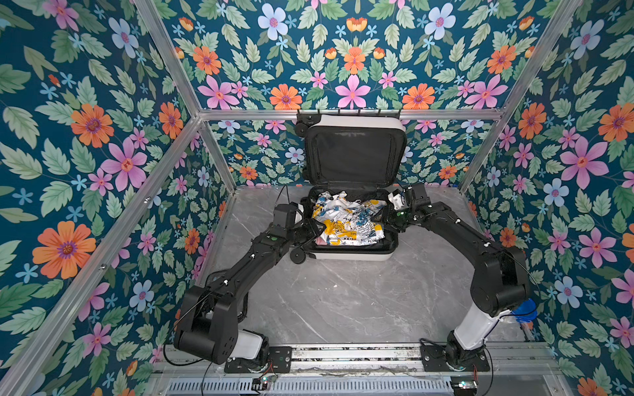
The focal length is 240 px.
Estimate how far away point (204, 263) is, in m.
1.01
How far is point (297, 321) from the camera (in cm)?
82.7
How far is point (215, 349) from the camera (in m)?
0.42
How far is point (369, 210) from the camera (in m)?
1.00
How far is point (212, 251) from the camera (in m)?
1.05
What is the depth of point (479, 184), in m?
1.14
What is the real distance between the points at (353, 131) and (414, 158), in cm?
40.8
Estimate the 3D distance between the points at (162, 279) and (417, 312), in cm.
87.1
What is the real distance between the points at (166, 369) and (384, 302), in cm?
71.9
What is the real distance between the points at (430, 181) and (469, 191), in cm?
19.9
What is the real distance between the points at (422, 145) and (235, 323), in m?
0.99
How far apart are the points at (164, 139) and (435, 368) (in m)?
1.12
